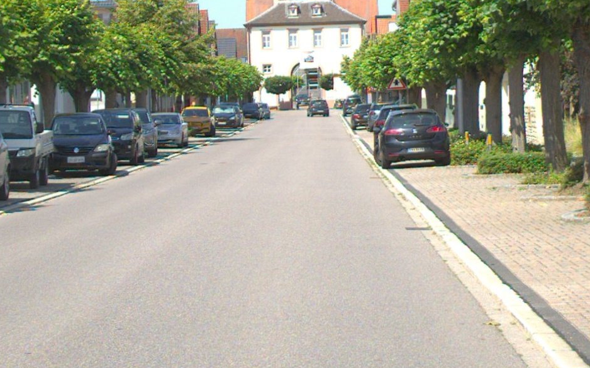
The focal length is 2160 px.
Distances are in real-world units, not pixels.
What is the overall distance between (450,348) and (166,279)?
18.6 feet

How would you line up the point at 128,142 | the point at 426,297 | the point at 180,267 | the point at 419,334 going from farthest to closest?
the point at 128,142, the point at 180,267, the point at 426,297, the point at 419,334

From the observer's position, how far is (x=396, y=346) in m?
13.4

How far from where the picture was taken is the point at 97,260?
21192 millimetres

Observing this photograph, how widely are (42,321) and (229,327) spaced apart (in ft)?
4.76

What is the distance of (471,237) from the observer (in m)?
24.2

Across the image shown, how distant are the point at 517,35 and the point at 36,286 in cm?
1908

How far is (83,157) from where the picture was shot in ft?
173

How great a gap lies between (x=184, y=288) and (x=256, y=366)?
5301 mm

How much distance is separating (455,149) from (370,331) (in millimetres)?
38723

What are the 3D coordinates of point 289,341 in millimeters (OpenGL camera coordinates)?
(-32, -995, -13713)

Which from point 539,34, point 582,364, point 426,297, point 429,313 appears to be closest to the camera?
point 582,364

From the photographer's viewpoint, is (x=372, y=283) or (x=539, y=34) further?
(x=539, y=34)

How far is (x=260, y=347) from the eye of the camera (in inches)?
525

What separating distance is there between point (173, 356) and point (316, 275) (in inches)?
252

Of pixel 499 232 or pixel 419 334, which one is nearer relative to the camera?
pixel 419 334

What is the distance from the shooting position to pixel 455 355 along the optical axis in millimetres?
13105

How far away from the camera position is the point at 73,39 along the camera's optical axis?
59.3 m

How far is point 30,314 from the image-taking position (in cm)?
1573

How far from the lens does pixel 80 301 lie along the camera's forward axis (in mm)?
16668

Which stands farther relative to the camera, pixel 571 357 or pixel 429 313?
pixel 429 313

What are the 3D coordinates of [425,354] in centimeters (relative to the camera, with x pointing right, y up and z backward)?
(79, -103, -1314)

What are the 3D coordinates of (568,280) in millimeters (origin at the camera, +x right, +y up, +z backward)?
(2294, -803, -18066)
